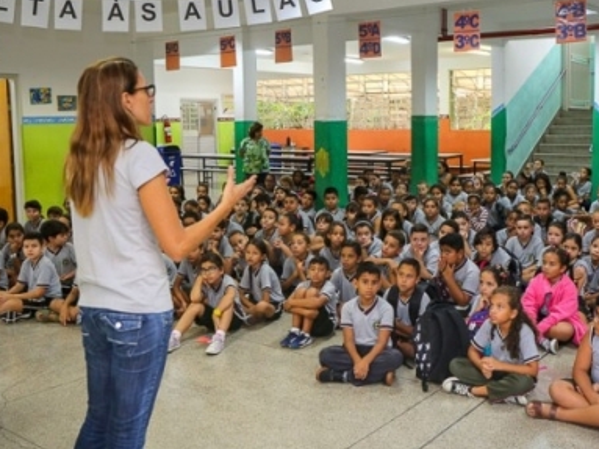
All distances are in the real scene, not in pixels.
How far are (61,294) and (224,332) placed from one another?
1751 millimetres

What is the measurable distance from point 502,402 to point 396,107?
16.3 m

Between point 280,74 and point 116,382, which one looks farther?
point 280,74

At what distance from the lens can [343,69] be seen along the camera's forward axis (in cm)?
983

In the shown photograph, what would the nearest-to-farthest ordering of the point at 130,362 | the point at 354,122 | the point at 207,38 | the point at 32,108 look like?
1. the point at 130,362
2. the point at 32,108
3. the point at 207,38
4. the point at 354,122

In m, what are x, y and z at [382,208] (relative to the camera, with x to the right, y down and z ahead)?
(0.96, -0.18, 8.17)

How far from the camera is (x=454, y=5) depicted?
8.61 m

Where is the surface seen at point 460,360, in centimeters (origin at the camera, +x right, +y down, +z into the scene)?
(94, 79, 412)

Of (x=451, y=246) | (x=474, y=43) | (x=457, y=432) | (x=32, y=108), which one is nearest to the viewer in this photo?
(x=457, y=432)

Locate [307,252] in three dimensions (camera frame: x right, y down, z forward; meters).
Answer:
(0.07, 0.25, 6.32)

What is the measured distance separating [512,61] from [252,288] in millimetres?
10554

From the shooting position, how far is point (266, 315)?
560 cm

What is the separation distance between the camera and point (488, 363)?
3893 mm

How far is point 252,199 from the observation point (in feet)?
29.3

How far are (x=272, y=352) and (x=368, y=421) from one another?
1.31 meters

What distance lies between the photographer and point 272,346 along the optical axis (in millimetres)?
5079

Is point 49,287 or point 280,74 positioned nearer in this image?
point 49,287

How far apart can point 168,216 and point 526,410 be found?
256cm

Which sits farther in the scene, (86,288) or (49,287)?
(49,287)

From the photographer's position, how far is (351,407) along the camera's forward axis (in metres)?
3.95

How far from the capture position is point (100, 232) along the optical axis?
211 cm

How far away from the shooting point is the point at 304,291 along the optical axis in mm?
5231

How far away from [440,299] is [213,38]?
8908 millimetres
